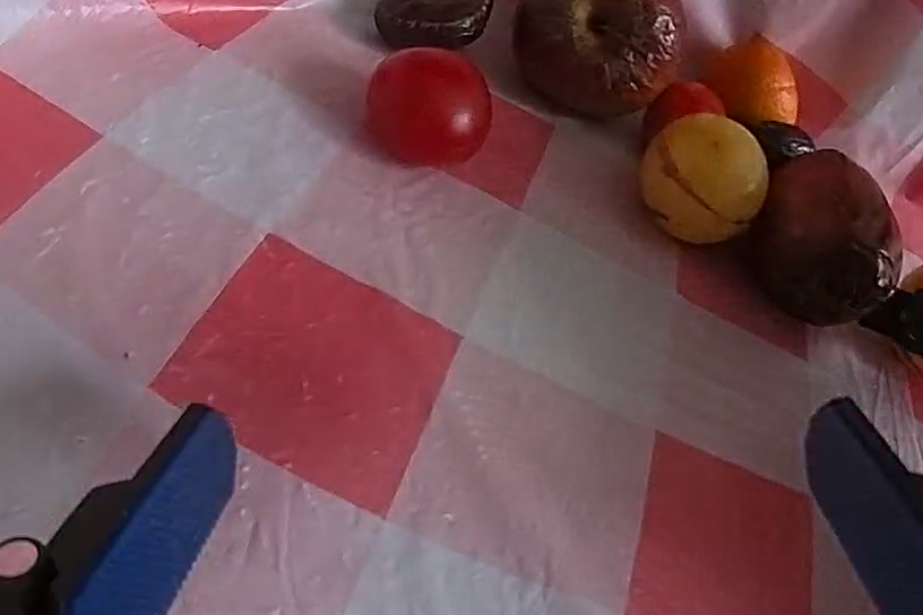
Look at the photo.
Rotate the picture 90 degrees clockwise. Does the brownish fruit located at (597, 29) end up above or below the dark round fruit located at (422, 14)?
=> below
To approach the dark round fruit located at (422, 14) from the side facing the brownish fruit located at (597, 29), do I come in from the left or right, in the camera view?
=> right
